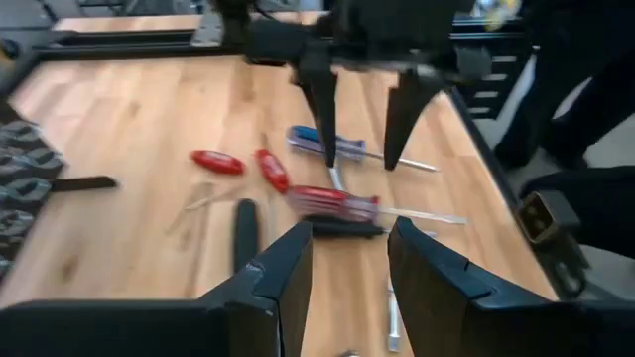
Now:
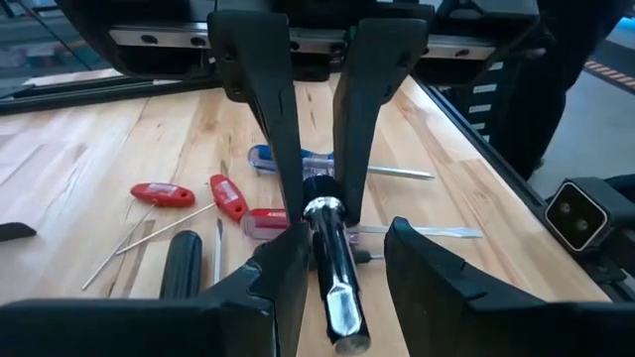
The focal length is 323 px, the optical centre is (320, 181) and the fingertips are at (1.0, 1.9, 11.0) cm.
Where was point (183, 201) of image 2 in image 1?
[236, 170]
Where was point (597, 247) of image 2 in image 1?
[548, 242]
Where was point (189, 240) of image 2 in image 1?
[248, 206]
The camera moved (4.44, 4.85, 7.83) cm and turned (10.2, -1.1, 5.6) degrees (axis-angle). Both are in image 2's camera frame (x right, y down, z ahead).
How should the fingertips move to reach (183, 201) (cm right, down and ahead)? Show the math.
In image 1: (236, 170)
Lens distortion: small
Corrected for the turn = (236, 170) rotated by (-10.2, 1.1, -5.6) degrees = (244, 236)
Disparity in x = 244 - 183 = 61 px
Pixels from centre = 244 - 320 = -76 px
Depth = (focal length * move right - pixels from centre * move ahead) / disparity = (323 * 4.44 - (-76) * 7.83) / 61 = (1434.12 - (-595.08)) / 61 = 2029.2 / 61 = 33.3 cm
Right of the camera ~ -14.3 cm
Down from the camera ~ 2.1 cm
Offset = (right, down, depth) - fingertips = (-14.3, 2.1, 33.3) - (1.0, 1.9, 11.0) = (-15.3, 0.2, 22.3) cm
Between the fingers? no
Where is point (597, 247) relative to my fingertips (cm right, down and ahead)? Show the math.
In image 1: (548, 242)
Lens distortion: small
Corrected for the turn = (548, 242) rotated by (-10.2, 1.1, -5.6) degrees = (576, 281)
Disparity in y = 281 - 247 = 34 px
Pixels from centre = 281 - 181 = 100 px
Depth = (focal length * move down - pixels from centre * move ahead) / disparity = (323 * 4.85 - 100 * 7.83) / 34 = (1566.55 - 783) / 34 = 783.55 / 34 = 23.0 cm
Right of the camera ~ 20.1 cm
Down from the camera ~ 4.8 cm
Offset = (right, down, depth) - fingertips = (20.1, 4.8, 23.0) - (1.0, 1.9, 11.0) = (19.1, 2.9, 12.0) cm
Between the fingers? no
